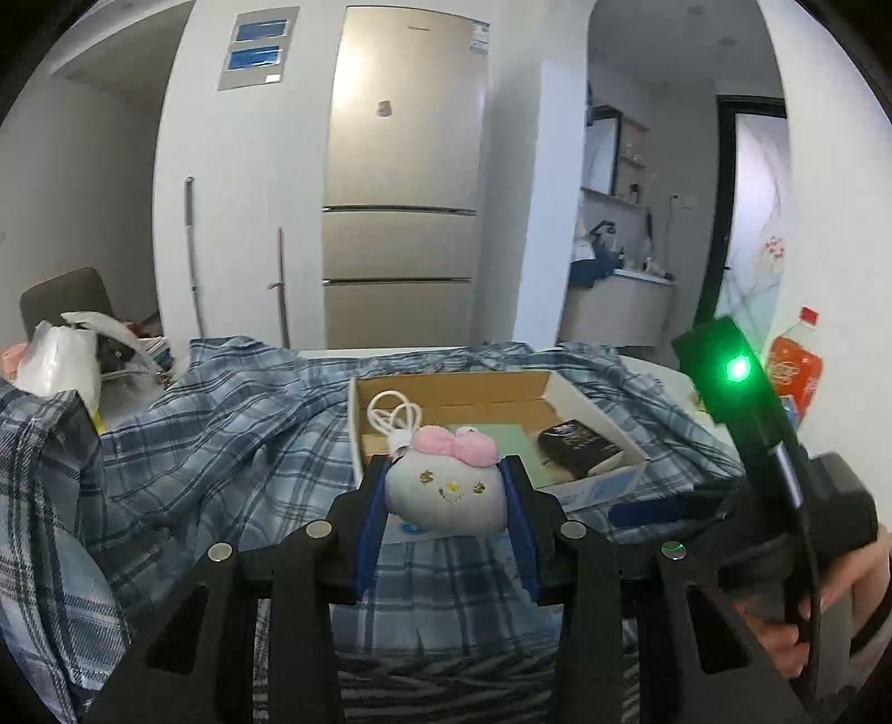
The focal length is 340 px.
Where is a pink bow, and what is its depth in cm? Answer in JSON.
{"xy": [475, 448], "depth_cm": 11.7}
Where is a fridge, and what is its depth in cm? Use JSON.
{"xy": [401, 242], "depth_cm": 108.2}
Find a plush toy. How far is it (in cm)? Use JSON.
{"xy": [444, 486], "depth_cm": 10.9}
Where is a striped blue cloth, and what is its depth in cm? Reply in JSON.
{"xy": [240, 456], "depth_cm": 24.5}
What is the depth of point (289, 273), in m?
1.257
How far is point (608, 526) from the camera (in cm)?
23.6
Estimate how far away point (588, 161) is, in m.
1.782
